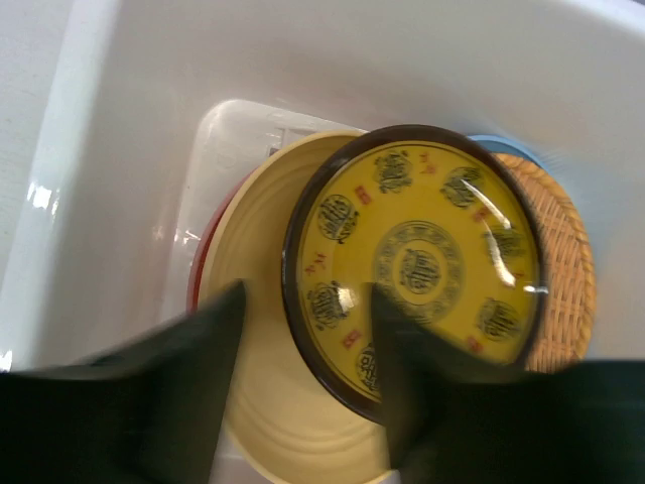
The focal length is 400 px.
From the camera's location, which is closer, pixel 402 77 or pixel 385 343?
pixel 385 343

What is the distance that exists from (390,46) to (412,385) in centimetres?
17.6

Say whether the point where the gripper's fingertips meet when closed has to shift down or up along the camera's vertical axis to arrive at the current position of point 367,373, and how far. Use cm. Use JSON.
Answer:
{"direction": "down", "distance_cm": 3.8}

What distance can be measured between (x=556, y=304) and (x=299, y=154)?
22.1 centimetres

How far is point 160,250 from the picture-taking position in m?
0.26

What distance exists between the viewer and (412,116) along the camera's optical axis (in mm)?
257

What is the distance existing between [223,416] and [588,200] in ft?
1.04

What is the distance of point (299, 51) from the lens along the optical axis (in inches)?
8.05

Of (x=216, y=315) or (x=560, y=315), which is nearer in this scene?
(x=216, y=315)

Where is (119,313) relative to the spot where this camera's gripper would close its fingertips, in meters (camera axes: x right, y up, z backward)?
(-0.104, -0.019, -0.063)

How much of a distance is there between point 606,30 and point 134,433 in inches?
8.86

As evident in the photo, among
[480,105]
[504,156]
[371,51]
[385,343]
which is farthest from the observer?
[504,156]

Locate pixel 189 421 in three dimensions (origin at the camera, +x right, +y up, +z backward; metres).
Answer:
(-0.029, -0.037, -0.084)

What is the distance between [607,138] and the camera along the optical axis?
24.8 centimetres

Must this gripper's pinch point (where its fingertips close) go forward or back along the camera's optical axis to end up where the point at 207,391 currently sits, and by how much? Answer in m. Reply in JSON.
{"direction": "back", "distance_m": 0.053}

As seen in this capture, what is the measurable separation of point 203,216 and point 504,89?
0.651 feet

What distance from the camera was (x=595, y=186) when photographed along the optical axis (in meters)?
0.30

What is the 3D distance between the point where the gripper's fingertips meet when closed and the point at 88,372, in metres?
0.09

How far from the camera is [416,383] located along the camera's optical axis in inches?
2.69

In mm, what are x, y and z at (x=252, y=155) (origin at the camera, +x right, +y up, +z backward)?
(-48, 63, -269)

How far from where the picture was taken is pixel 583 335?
0.29 meters

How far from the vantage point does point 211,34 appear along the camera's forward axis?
191 millimetres

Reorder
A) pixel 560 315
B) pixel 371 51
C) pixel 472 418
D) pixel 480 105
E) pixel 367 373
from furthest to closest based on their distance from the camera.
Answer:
pixel 560 315, pixel 480 105, pixel 371 51, pixel 367 373, pixel 472 418

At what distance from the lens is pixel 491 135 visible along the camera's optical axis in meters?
0.26

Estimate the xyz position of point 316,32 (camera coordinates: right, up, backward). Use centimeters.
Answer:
(-0.3, 10.3, -18.8)

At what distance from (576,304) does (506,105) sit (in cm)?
16.2
